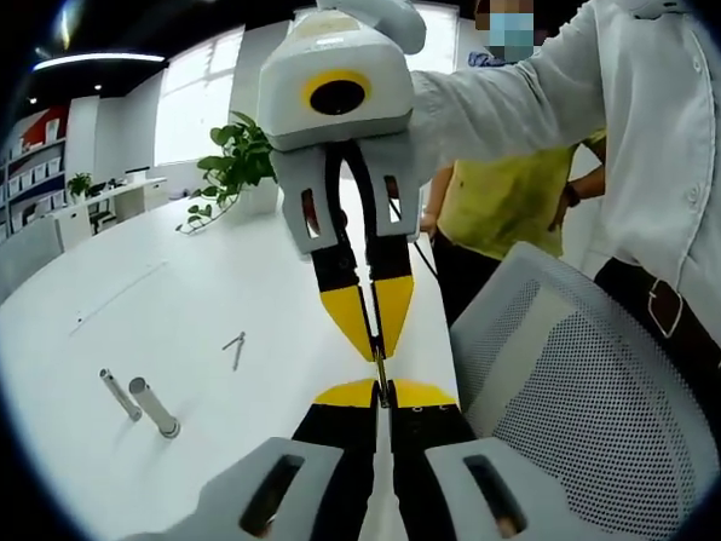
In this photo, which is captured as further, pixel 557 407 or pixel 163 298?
pixel 163 298

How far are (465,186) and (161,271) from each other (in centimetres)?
73.1

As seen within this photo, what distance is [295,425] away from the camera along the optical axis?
195 millimetres

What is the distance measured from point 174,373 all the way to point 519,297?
0.405 m

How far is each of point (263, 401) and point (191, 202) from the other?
1117 mm

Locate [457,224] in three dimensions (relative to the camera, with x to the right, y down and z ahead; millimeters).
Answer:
(255, -121, 630)

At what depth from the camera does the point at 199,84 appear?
7.118ft

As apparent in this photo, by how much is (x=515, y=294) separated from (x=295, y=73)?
0.295m

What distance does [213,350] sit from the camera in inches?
10.29

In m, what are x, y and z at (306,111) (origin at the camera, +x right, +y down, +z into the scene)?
(-0.024, -0.066, 0.091)

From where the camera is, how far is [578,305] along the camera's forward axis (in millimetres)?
175

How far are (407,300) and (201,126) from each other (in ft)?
11.758

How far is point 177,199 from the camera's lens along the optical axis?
2.717m

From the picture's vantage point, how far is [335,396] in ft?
0.293

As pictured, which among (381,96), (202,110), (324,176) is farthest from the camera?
(202,110)

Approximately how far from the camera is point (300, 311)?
0.354m

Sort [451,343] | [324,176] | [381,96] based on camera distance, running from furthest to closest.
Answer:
[451,343], [324,176], [381,96]

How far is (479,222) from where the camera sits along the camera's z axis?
0.578m

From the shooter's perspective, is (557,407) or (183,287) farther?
(183,287)

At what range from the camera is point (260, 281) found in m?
0.420

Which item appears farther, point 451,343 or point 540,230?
point 540,230

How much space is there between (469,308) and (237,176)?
2.364 feet

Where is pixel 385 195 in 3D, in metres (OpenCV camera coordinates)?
(0.013, -0.041, 0.134)
